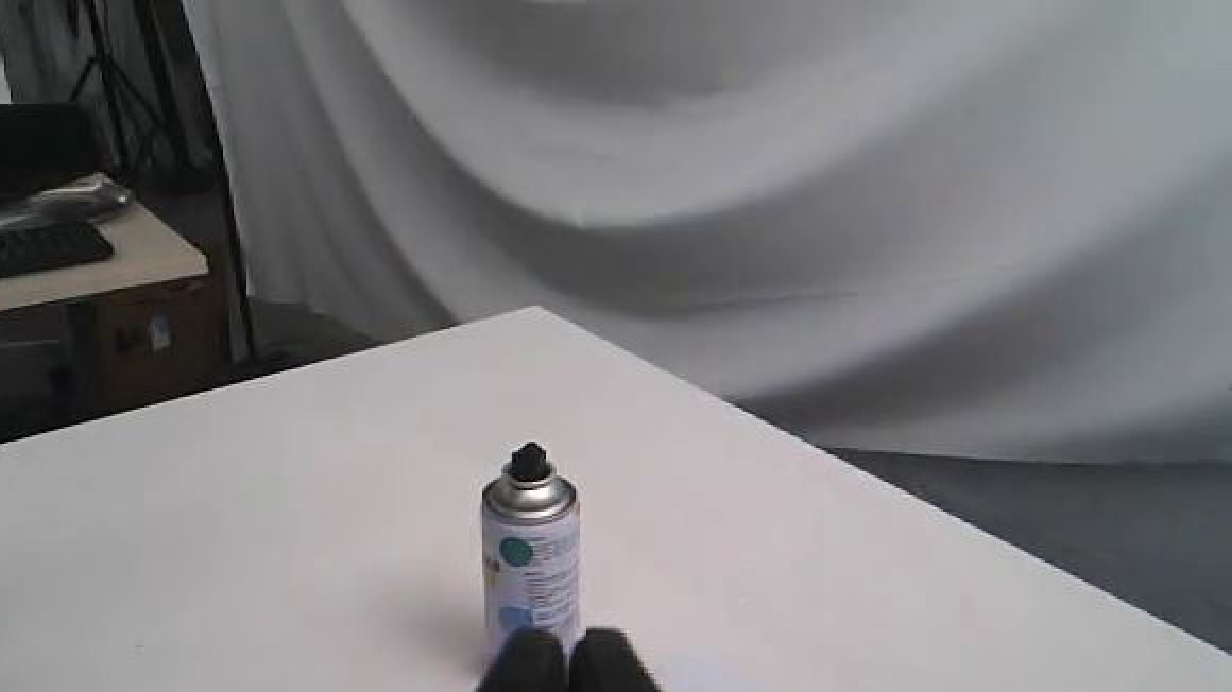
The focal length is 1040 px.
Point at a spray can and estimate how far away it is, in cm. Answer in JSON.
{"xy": [532, 508], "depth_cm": 59.1}
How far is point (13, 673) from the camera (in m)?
0.672
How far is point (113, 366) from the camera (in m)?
2.470
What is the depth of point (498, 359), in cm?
107.6
